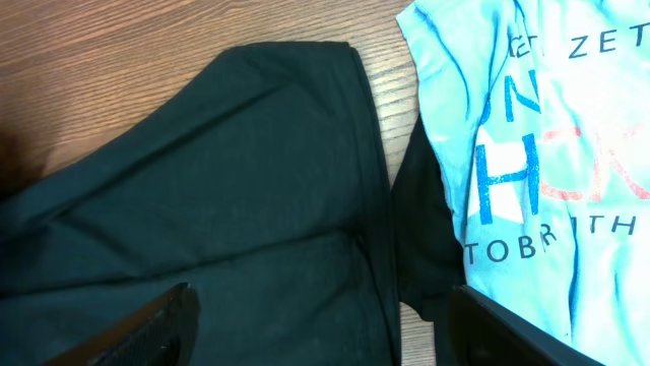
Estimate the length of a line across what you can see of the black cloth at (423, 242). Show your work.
Real span ≈ 4.5 cm
Edges: (397, 245), (455, 239)
Apparent span = √((455 - 397)² + (245 - 239)²) = 58 px
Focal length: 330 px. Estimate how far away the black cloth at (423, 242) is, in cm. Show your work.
Distance = focal length · real span / apparent span = 330 · 4.5 / 58 = 25.6 cm
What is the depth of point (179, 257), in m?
0.305
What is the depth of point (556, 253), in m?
0.226
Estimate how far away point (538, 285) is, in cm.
21.6
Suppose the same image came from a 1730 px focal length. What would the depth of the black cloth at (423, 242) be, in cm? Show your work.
Distance = focal length · real span / apparent span = 1730 · 4.5 / 58 = 134.2 cm
